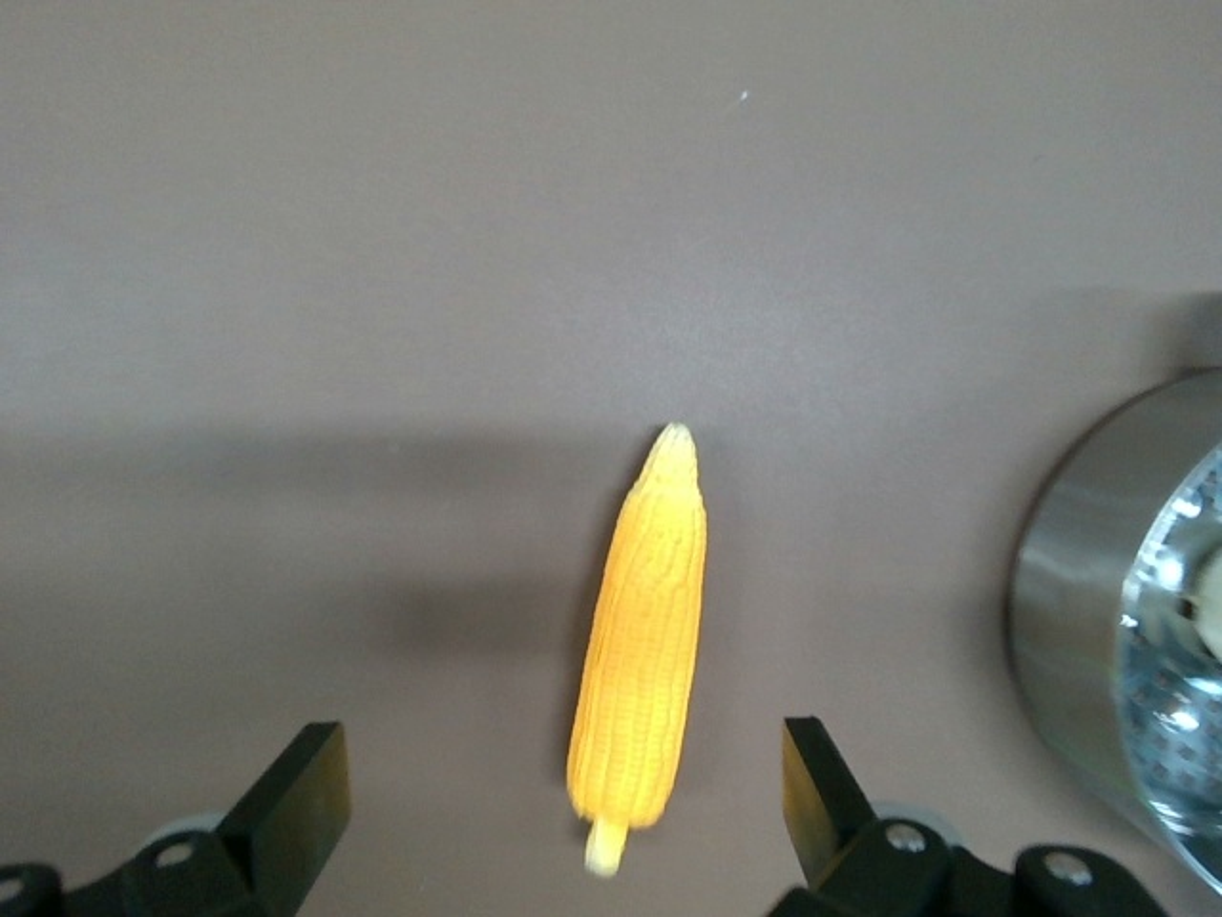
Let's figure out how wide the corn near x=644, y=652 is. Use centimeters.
approximately 4.4 cm

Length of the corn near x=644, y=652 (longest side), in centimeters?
approximately 19.7 cm

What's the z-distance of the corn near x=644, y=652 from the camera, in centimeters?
approximately 29.7 cm

